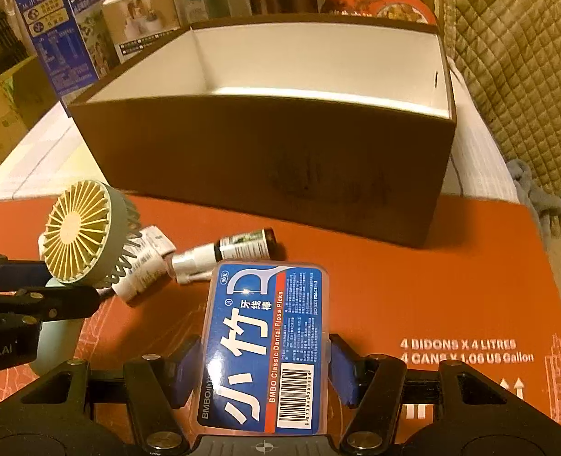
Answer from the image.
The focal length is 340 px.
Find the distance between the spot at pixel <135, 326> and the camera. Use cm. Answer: 24.3
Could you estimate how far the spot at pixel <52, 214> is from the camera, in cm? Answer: 17.8
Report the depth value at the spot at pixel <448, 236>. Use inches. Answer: 10.5
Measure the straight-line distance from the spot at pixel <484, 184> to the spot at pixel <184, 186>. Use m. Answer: 0.297
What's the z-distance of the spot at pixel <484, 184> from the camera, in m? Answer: 0.302
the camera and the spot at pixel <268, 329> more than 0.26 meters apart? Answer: No
